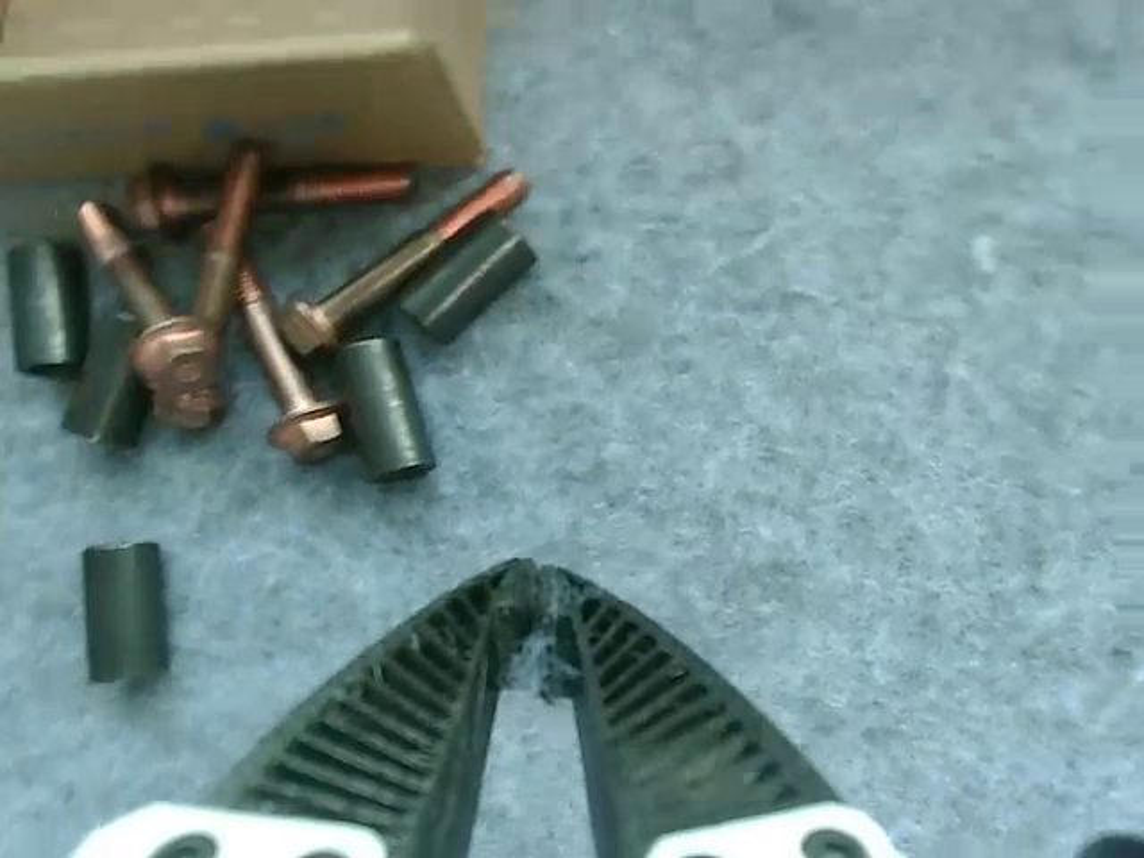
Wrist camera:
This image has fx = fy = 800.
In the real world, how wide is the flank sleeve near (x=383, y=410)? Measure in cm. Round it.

Roughly 2 cm.

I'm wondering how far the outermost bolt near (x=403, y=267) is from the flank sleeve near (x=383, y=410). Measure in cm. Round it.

About 4 cm.

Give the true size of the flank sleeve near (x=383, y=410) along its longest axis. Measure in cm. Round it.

I'd guess 4 cm.

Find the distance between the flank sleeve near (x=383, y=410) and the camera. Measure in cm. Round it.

That's 20 cm.

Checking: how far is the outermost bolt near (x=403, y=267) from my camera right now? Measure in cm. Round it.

Depth: 21 cm.

